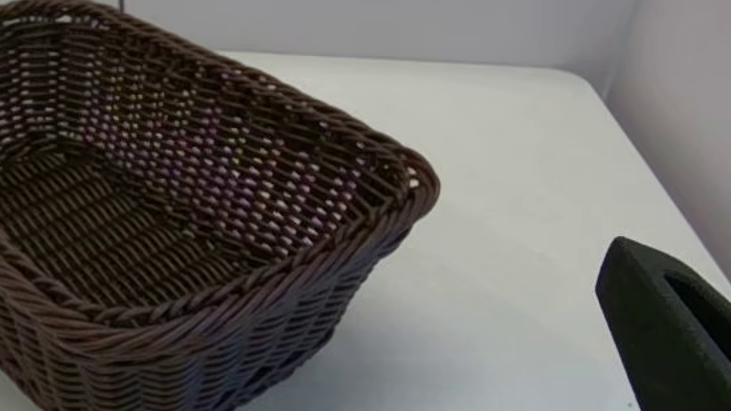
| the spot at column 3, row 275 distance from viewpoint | 0.31 metres |
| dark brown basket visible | Yes |
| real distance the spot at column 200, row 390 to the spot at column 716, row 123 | 0.46 metres |
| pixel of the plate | Not found |
